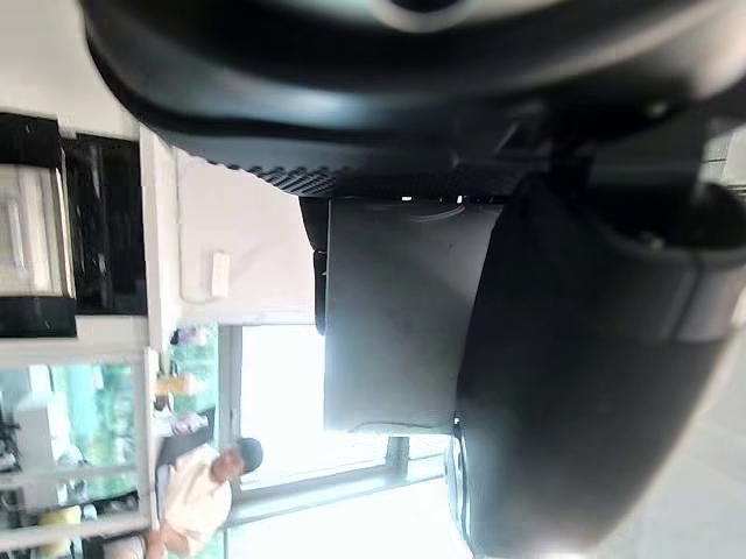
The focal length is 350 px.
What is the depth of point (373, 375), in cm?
8.8
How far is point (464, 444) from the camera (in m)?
0.07
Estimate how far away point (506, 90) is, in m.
0.04
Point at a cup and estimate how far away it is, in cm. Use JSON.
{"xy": [396, 315], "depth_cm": 8.3}
